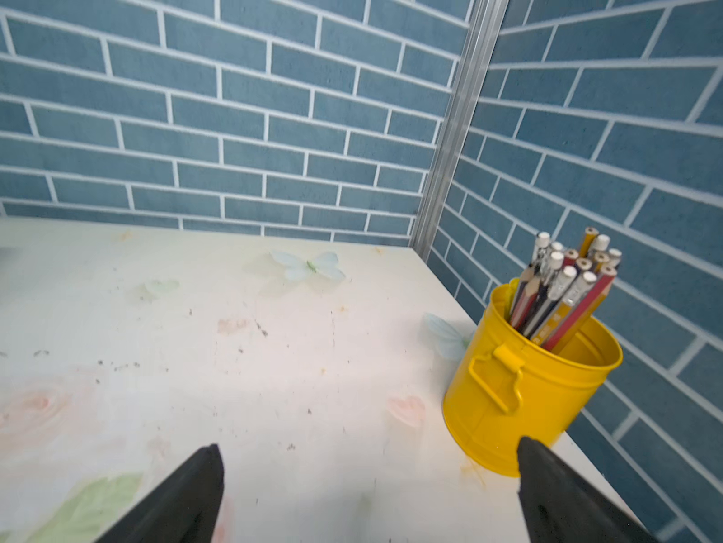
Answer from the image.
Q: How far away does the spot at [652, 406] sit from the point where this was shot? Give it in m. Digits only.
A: 0.259
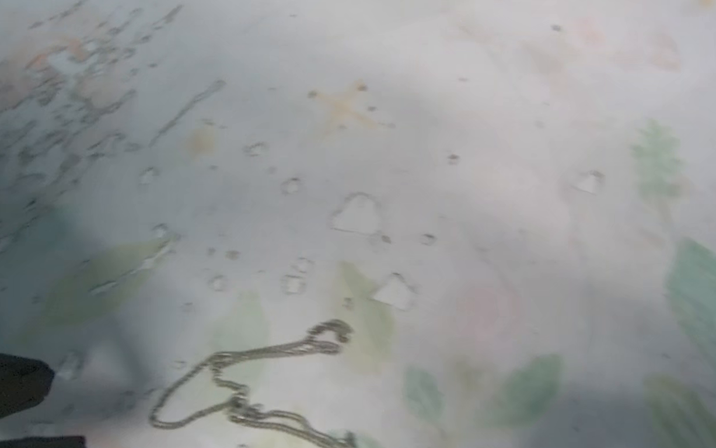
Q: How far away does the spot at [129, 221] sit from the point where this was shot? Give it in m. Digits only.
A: 0.197
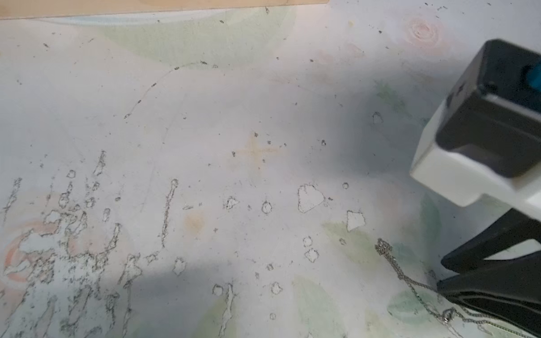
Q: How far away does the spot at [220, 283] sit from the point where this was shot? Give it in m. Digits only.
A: 0.167
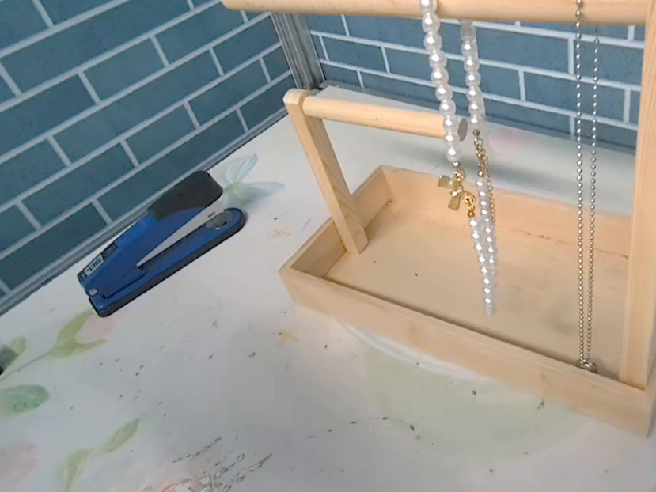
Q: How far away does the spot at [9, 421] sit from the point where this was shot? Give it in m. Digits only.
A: 0.493
